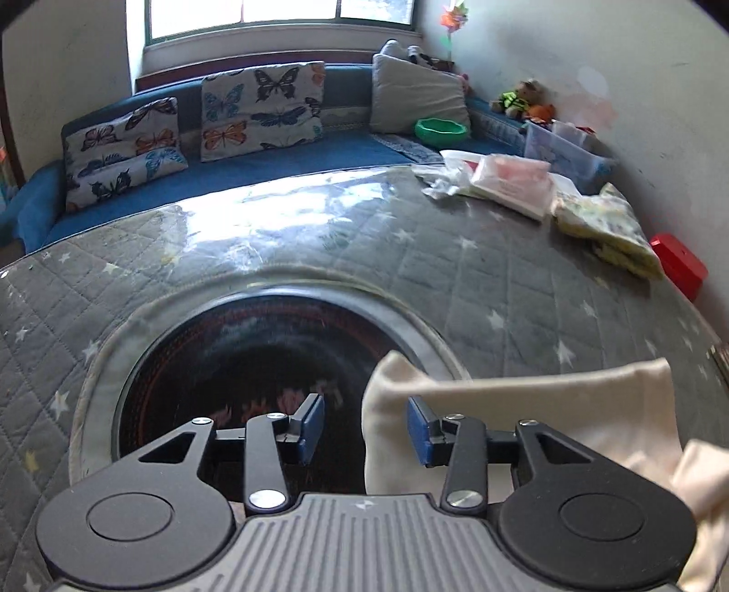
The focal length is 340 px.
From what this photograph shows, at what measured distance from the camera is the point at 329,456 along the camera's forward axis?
0.20 meters

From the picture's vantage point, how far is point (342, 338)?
0.27m

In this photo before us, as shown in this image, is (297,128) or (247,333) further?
(297,128)

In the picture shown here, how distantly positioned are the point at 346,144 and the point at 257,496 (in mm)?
1653

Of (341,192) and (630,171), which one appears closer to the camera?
(341,192)

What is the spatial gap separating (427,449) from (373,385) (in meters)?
0.13

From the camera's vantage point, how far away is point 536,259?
364mm

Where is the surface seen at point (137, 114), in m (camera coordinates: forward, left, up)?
(1.075, 1.060, 0.949)

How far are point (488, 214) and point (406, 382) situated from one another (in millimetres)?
306

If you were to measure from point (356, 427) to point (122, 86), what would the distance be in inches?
77.60

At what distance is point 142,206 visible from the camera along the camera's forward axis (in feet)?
3.29

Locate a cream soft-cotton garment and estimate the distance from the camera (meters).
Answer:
(524, 410), 0.204 meters

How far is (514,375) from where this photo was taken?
0.25 m

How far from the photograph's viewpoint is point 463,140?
5.120ft

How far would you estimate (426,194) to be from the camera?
44.5 cm

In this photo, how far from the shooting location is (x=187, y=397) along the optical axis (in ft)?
0.72

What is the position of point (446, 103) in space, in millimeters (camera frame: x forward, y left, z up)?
(1624, -453, 1245)

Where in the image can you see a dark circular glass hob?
(247, 378)

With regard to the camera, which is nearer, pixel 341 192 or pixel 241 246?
pixel 241 246
